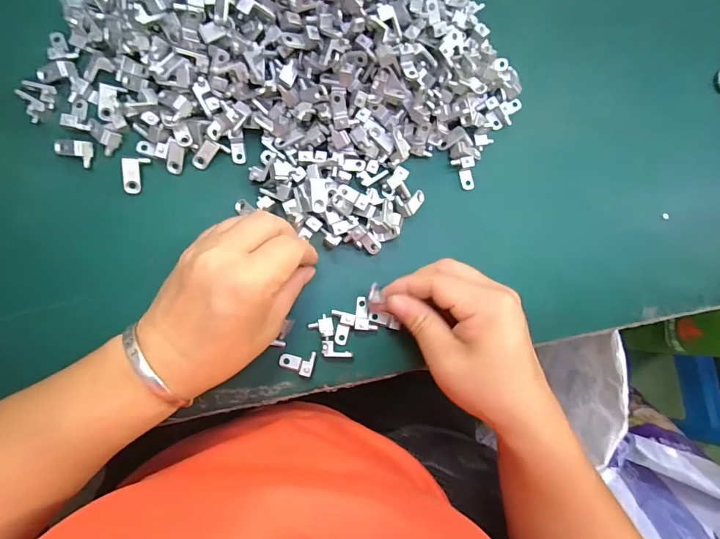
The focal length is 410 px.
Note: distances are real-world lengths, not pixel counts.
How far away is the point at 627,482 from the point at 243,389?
1.996 ft

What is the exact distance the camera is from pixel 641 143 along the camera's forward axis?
1.149 ft

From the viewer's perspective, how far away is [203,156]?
28.4cm

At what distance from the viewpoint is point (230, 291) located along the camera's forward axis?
212 millimetres

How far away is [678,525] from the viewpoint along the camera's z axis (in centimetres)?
56.5

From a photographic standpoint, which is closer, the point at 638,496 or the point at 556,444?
the point at 556,444

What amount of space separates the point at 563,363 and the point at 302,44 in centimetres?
47.8

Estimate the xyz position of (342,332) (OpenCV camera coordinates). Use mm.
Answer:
(-13, 45, 294)

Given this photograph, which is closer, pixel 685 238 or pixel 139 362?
pixel 139 362

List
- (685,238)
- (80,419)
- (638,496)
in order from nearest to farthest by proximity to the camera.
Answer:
(80,419) → (685,238) → (638,496)

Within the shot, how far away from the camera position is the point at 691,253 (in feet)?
1.130

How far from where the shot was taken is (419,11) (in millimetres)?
285

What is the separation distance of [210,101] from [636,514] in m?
0.723

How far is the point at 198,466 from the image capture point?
0.768 feet

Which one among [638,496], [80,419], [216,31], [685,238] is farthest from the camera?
[638,496]

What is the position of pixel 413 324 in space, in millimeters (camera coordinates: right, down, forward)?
(34, 35, 261)

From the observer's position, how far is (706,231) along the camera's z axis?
1.135 feet

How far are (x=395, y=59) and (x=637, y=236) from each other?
245 mm

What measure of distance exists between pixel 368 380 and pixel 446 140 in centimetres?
18.9

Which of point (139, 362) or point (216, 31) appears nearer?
point (139, 362)

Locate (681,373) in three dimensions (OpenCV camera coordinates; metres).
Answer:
(0.741, 0.241, 0.946)

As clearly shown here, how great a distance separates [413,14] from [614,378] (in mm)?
375

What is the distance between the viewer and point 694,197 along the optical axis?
0.350m
